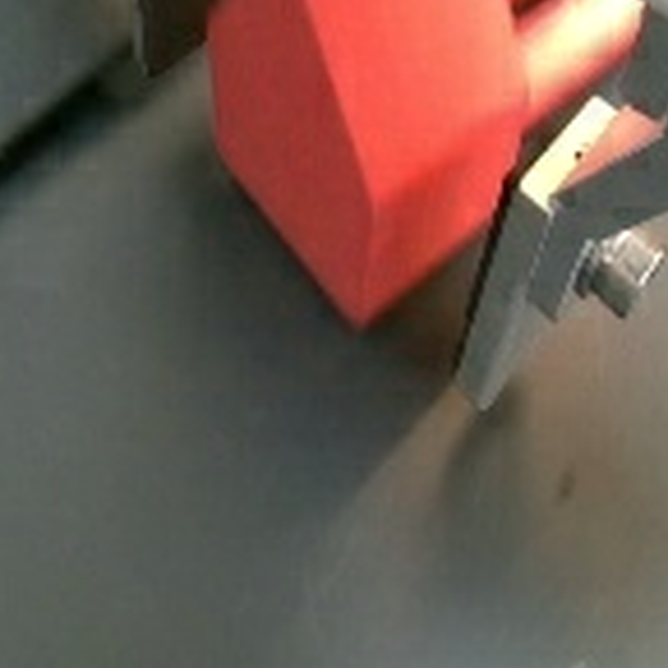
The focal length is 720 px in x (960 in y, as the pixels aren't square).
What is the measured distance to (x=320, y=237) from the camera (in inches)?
5.57

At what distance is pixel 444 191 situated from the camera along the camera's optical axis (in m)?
0.136

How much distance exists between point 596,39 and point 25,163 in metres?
0.137

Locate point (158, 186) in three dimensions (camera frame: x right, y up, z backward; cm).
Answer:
(-4.2, 2.6, -16.8)

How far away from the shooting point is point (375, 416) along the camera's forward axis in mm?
140

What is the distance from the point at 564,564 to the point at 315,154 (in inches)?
2.71

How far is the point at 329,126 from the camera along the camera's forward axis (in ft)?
0.411

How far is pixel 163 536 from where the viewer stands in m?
0.129

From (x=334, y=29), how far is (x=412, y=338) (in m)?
0.051

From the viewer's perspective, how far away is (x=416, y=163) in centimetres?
12.8

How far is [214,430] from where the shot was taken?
0.456 feet

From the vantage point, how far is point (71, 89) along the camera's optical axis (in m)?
0.172

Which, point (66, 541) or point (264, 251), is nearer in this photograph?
point (66, 541)

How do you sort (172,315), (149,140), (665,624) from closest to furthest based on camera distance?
(665,624) → (172,315) → (149,140)

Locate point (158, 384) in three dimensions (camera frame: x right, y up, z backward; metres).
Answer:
(-0.035, -0.008, -0.144)

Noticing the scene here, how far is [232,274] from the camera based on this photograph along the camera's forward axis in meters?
0.156

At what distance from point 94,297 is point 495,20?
0.092 meters

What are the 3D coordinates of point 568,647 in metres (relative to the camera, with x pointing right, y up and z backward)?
(0.038, -0.038, -0.121)

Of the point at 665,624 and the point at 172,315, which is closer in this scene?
the point at 665,624

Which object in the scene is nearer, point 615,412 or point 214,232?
point 615,412

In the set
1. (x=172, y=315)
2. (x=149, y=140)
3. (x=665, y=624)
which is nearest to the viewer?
(x=665, y=624)

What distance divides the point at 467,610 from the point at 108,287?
89 mm

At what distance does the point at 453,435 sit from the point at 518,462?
1.2 centimetres
